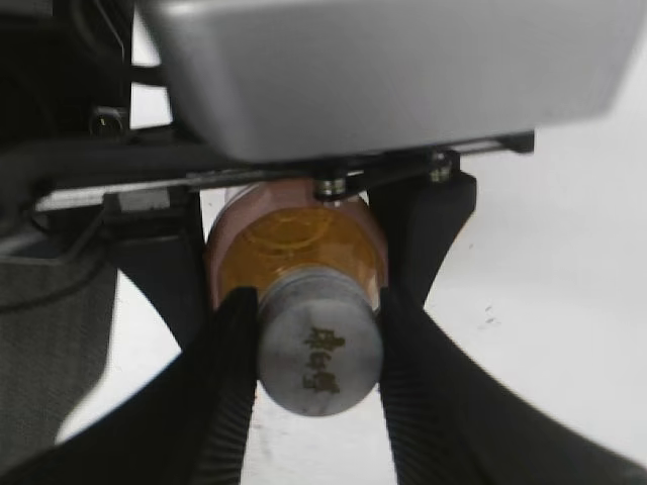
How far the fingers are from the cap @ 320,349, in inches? about 0.7 inches
